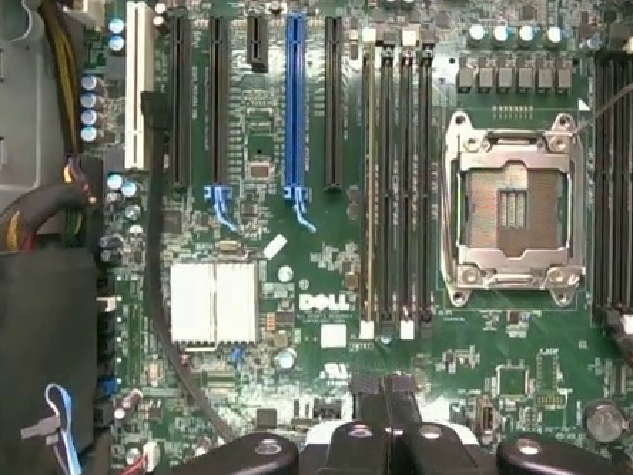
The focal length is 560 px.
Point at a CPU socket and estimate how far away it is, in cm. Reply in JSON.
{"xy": [511, 184], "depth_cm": 30.0}
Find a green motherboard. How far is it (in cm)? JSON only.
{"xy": [290, 298], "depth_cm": 30.4}
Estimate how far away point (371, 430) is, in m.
0.11
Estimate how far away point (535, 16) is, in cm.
30.3
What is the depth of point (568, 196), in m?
0.30
